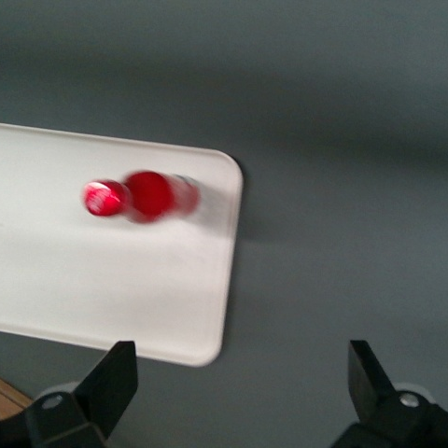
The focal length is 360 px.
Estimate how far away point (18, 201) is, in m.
0.46
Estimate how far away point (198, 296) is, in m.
0.45
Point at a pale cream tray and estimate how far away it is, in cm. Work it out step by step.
Pixel: (71, 271)
Edge pixels: (75, 345), (103, 137)
Apparent size = sqrt((103 - 75)^2 + (345 - 137)^2) = 210 px
Actual size ≈ 27.0 cm
Distance = focal length * actual size / apparent size = 360 * 27.0 / 210 = 46.3 cm
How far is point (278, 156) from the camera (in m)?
0.44
